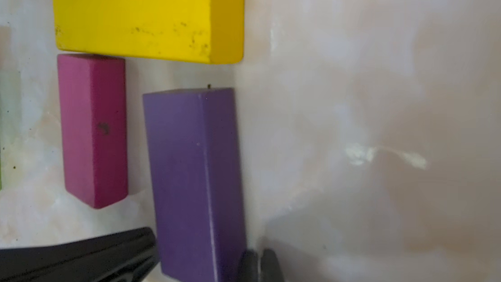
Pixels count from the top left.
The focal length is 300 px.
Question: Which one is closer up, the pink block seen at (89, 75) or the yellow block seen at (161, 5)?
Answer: The yellow block.

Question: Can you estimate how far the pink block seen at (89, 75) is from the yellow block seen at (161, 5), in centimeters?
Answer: About 5.1 centimeters.

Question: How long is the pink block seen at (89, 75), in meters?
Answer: About 0.060 meters.

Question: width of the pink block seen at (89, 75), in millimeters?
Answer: About 30 millimeters.

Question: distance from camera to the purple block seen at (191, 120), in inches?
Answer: About 3.5 inches.

